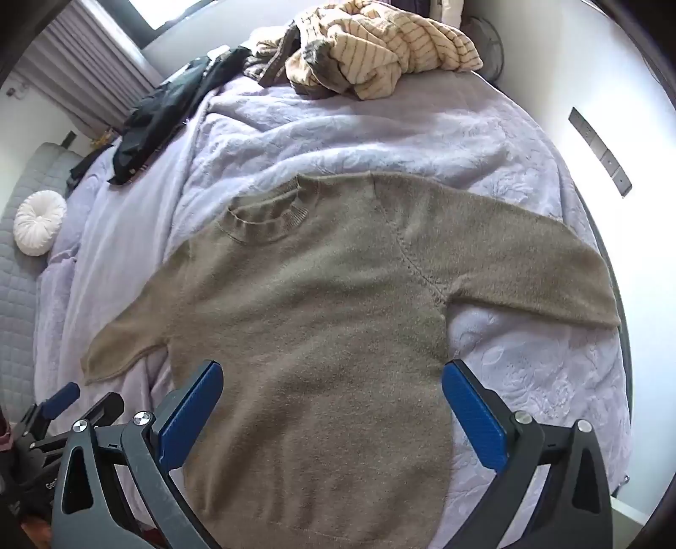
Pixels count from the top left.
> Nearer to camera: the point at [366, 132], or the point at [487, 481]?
point at [487, 481]
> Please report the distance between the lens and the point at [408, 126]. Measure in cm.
35.5
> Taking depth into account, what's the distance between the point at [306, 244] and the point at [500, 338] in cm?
27.0
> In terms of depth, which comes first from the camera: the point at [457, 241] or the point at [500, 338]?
point at [500, 338]
